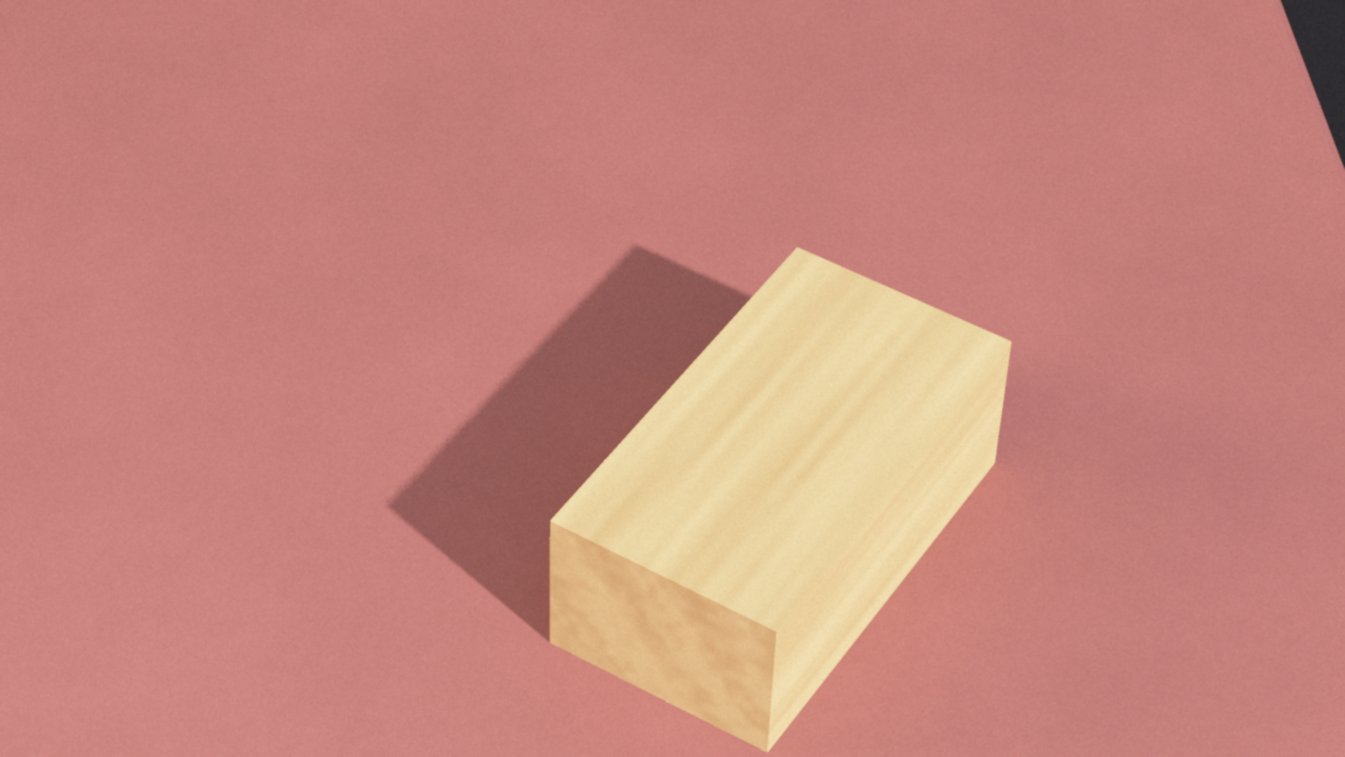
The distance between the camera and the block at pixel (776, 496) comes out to 45.8 centimetres.
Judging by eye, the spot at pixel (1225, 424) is 50.6 centimetres from the camera.
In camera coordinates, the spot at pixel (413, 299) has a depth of 52.0 centimetres.
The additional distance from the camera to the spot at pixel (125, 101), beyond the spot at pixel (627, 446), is 8.7 centimetres.
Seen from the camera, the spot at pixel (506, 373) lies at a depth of 50.9 centimetres.
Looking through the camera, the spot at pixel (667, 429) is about 46.6 centimetres away.
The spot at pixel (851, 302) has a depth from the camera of 48.5 centimetres.
